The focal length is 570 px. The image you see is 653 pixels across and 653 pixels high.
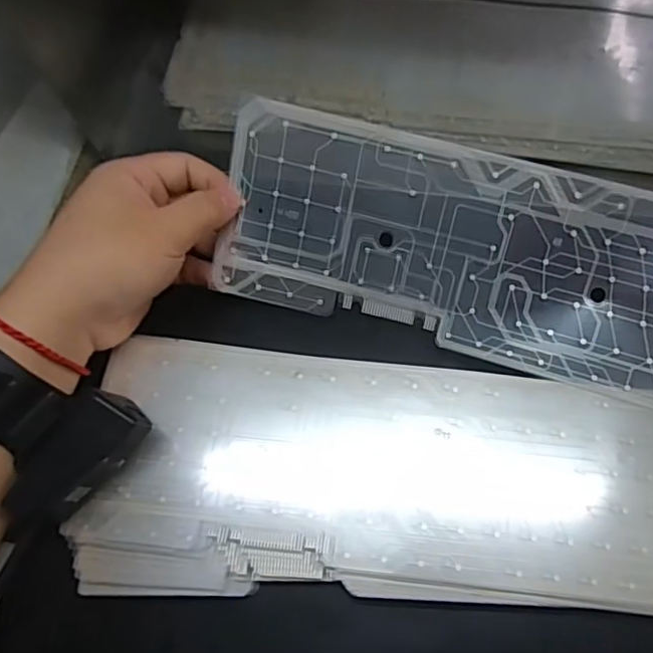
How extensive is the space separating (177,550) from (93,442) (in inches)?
2.66

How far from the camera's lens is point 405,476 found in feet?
0.969

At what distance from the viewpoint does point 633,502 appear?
10.64 inches

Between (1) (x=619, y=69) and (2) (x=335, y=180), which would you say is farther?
(1) (x=619, y=69)

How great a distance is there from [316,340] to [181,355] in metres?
0.078

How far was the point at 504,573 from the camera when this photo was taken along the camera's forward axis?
267 millimetres

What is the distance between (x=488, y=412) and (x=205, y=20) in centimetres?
37.0

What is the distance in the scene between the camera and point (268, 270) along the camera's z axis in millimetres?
356

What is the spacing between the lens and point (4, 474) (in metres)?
0.302

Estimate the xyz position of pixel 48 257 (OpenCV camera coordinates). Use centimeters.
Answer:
(-13.6, -3.2, 31.7)

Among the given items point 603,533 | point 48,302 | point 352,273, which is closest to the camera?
point 603,533

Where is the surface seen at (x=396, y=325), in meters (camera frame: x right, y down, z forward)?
(0.044, 0.001, 0.345)

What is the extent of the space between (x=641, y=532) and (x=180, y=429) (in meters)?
0.251

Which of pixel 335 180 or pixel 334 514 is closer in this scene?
pixel 334 514

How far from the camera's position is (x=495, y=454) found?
29.2 centimetres

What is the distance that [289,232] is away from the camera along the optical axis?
13.84 inches

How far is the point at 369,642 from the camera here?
0.279m

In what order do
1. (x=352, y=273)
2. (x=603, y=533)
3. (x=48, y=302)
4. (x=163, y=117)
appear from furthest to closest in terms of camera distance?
(x=163, y=117), (x=352, y=273), (x=48, y=302), (x=603, y=533)

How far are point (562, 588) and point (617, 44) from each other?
0.384 metres

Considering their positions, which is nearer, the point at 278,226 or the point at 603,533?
the point at 603,533

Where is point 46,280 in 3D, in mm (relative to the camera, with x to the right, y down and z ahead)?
(-135, -21, 313)

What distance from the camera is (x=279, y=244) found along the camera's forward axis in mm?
354

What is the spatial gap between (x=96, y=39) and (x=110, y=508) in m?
0.329
